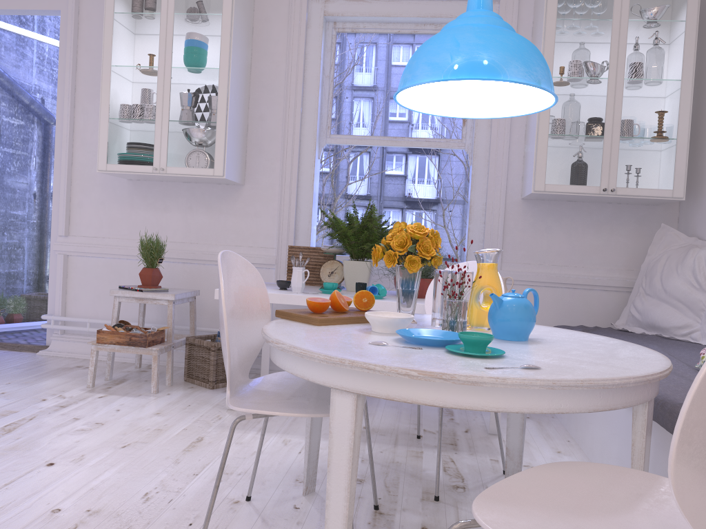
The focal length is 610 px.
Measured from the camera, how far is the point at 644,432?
4.81 ft

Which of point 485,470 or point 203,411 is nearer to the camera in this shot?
point 485,470

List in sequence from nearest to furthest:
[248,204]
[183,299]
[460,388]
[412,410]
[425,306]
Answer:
1. [460,388]
2. [425,306]
3. [412,410]
4. [183,299]
5. [248,204]

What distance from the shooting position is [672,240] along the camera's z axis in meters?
3.52

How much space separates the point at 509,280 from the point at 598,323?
2.00 feet

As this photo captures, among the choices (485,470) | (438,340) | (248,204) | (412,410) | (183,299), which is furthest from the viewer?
(248,204)

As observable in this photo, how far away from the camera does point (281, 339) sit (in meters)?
1.56

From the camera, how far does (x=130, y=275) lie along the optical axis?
4173mm

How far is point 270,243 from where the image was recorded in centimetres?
405

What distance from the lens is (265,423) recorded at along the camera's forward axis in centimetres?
201

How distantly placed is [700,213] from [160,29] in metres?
3.33

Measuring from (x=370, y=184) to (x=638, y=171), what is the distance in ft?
13.7

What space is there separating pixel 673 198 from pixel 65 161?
3842 mm

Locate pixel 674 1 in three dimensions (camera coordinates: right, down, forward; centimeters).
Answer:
(176, -144, 334)

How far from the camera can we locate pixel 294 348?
4.78 ft

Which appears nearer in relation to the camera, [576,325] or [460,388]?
[460,388]

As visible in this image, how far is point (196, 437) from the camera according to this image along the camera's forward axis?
8.78 ft

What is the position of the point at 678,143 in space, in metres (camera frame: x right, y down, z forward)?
(1.79, -0.66, 3.35)

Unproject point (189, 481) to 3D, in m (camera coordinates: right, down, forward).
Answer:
(-0.58, 0.78, 2.19)

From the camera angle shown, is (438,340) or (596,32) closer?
(438,340)

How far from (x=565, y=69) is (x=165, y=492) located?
2934mm

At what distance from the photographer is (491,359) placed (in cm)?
144

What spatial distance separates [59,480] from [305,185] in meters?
2.41
